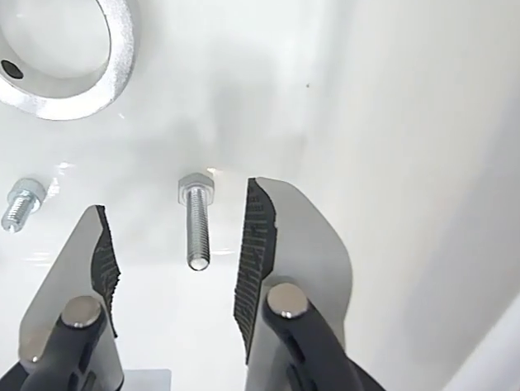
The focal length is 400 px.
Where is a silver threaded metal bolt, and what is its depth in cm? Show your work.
Pixel: (26, 194)
Edge pixels: (2, 227), (37, 182)
Apparent span = √((37 − 2)² + (227 − 182)²) = 57 px
True span ≈ 2.1 cm
Distance from the camera = focal length × true span / apparent span = 400 × 2.1 / 57 = 14.7 cm
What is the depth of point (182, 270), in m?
0.190
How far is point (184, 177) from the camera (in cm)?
15.5
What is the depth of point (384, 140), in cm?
14.8
